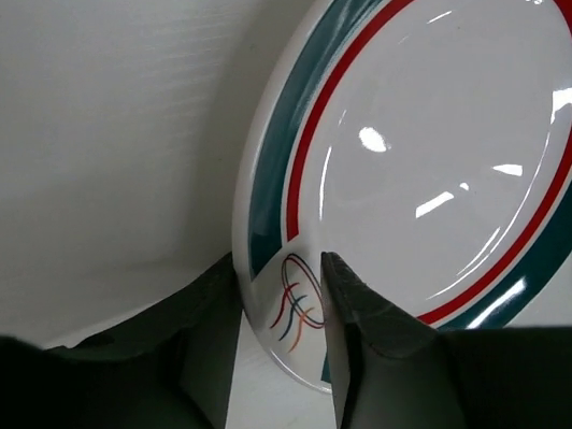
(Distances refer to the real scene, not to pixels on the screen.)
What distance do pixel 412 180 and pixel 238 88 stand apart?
0.075m

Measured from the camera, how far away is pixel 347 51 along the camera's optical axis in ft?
0.378

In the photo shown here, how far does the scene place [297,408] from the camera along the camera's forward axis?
192 millimetres

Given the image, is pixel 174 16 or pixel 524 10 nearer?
pixel 174 16

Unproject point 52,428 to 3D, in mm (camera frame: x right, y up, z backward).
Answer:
(-23, -21, -41)

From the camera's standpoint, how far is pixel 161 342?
7.1cm

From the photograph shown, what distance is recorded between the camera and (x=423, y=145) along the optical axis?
0.149 meters

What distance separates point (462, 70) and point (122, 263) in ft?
0.417

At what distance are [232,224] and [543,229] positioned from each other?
157mm

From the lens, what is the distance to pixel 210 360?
0.095 metres

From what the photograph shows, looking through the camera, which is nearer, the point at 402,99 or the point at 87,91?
the point at 87,91

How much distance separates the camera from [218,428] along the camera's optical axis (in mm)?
105

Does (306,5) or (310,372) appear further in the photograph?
(310,372)

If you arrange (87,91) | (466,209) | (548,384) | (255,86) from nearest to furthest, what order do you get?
(548,384) < (87,91) < (255,86) < (466,209)

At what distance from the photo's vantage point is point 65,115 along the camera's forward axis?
99 mm

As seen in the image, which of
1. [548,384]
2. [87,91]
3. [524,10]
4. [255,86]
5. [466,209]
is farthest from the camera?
[466,209]

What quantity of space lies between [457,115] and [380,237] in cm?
5.2

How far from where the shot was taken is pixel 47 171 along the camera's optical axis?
104mm

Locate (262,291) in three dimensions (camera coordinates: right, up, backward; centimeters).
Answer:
(-0.7, -2.5, -13.4)

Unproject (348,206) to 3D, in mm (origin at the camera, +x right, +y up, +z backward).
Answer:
(22, 3, -146)

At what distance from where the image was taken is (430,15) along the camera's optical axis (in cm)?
12.6

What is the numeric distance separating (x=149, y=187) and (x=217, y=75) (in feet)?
0.117

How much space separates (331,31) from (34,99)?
2.87 inches
